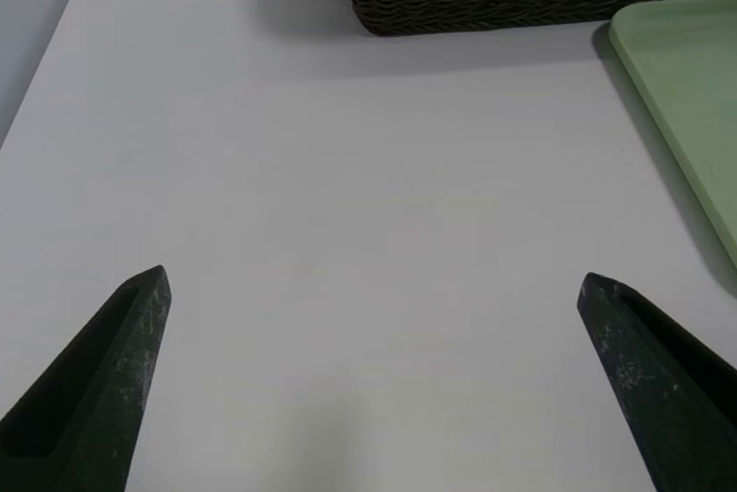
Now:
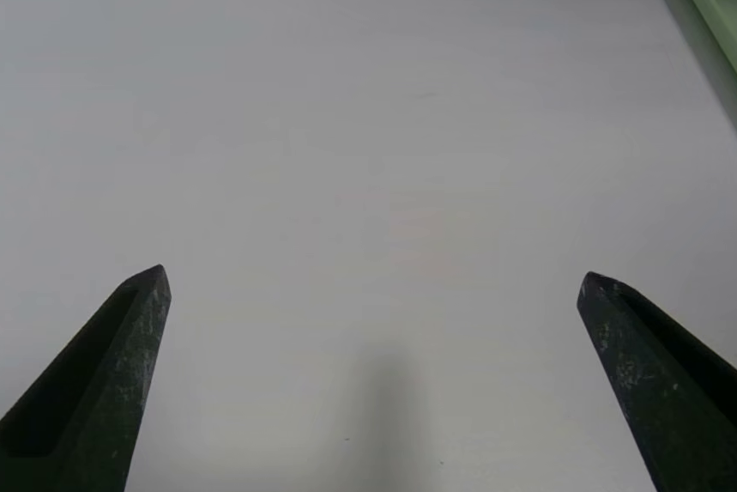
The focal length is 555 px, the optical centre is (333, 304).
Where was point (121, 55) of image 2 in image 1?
[160, 165]
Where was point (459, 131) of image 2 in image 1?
[452, 238]
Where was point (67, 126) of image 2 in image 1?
[114, 230]
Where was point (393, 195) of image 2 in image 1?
[395, 296]
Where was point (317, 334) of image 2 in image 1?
[331, 421]
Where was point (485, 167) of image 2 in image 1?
[474, 271]
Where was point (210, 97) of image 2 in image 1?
[238, 205]
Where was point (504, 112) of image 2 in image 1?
[491, 221]
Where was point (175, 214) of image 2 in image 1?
[208, 311]
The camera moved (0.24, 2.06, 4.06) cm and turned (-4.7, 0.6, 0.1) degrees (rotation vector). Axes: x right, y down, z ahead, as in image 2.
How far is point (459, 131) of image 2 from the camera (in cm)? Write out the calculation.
Match in image 1: (452, 238)
Lens distortion: small
With the camera's turn undone = (452, 238) rotated by (4.7, -0.6, -0.1) degrees = (447, 191)
Parallax in y = 191 - 131 = 60 px
Pixels from centre = 191 - 304 = -113 px
Depth = (focal length * move down - pixels from centre * move ahead) / parallax = (555 * 2.06 - (-113) * 4.06) / 60 = (1143.3 - (-458.78)) / 60 = 1602.08 / 60 = 26.7 cm
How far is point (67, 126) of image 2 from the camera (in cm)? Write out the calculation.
Match in image 1: (114, 230)
Lens distortion: small
With the camera's turn undone = (114, 230) rotated by (4.7, -0.6, -0.1) degrees = (104, 183)
Parallax in y = 183 - 126 = 57 px
Pixels from centre = 183 - 304 = -121 px
Depth = (focal length * move down - pixels from centre * move ahead) / parallax = (555 * 2.06 - (-121) * 4.06) / 57 = (1143.3 - (-491.26)) / 57 = 1634.56 / 57 = 28.7 cm
